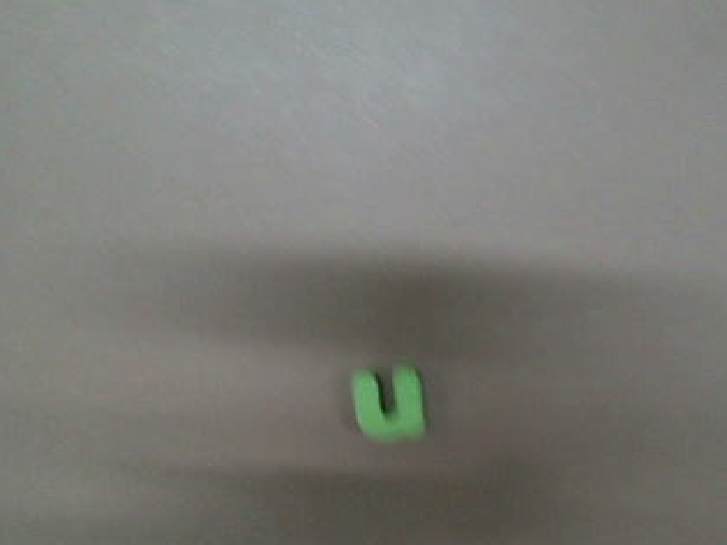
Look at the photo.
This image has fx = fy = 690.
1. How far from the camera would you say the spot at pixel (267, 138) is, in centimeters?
I'd say 23.1 centimeters.
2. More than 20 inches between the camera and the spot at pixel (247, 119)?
No
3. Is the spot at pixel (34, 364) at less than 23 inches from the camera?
Yes
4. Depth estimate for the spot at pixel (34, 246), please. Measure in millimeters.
The spot at pixel (34, 246) sits about 240 millimeters away.
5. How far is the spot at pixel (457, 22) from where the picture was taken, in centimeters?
Around 22.3 centimeters.
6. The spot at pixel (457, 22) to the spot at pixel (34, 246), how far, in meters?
0.161 meters or so.
